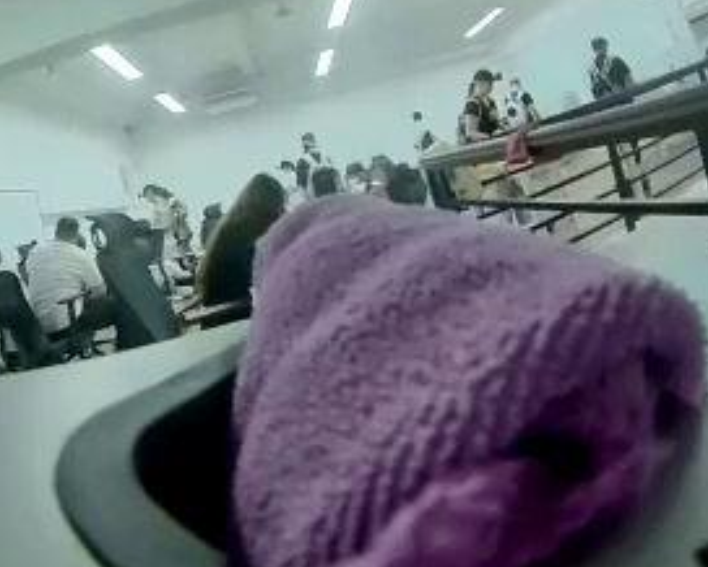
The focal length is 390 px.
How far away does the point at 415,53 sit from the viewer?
13.754 ft

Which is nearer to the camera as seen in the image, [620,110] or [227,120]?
[620,110]

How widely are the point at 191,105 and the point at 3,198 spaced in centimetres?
225.1

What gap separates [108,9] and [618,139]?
236.1cm

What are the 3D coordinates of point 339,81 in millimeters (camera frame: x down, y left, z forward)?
(-2310, 136, 4155)

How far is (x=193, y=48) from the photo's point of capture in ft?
11.507

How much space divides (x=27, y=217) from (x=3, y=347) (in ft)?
6.450

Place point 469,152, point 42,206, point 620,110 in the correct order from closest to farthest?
point 620,110
point 469,152
point 42,206

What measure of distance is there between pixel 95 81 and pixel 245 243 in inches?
155.38

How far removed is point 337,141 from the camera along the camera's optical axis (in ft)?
14.416

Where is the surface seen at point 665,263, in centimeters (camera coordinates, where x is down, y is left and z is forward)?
(0.7, -53.4, 62.0)

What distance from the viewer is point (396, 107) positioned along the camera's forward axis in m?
4.405

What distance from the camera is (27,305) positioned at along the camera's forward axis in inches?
86.48

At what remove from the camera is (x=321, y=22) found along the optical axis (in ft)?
12.482

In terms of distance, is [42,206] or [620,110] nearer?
[620,110]

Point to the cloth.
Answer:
(443, 430)

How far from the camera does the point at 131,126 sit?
3917 millimetres

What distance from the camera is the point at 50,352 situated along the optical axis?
2.379m
